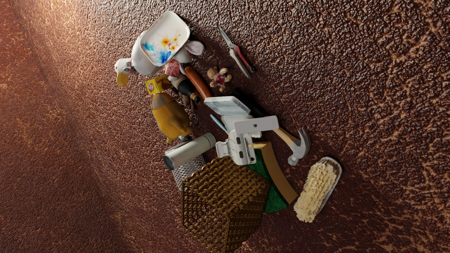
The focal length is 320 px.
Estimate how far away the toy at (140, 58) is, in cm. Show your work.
Edge pixels: (118, 84), (161, 67)
Physical size across the view ≈ 18.9 cm
Size in the image = sqrt((161 - 118)^2 + (84 - 67)^2) = 46 px
Distance = focal length * physical size / size in the image = 320 * 18.9 / 46 = 131.5 cm
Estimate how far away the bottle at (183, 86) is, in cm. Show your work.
Edge pixels: (176, 77), (200, 100)
Physical size across the view ≈ 13.2 cm
Size in the image = sqrt((200 - 176)^2 + (100 - 77)^2) = 33 px
Distance = focal length * physical size / size in the image = 320 * 13.2 / 33 = 128.0 cm
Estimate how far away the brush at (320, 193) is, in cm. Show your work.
Edge pixels: (332, 158), (301, 221)
Physical size across the view ≈ 22.5 cm
Size in the image = sqrt((332 - 301)^2 + (221 - 158)^2) = 70 px
Distance = focal length * physical size / size in the image = 320 * 22.5 / 70 = 102.9 cm
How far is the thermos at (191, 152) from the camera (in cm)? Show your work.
Edge pixels: (164, 163), (213, 135)
Physical size across the view ≈ 22.6 cm
Size in the image = sqrt((213 - 164)^2 + (163 - 135)^2) = 56 px
Distance = focal length * physical size / size in the image = 320 * 22.6 / 56 = 129.1 cm
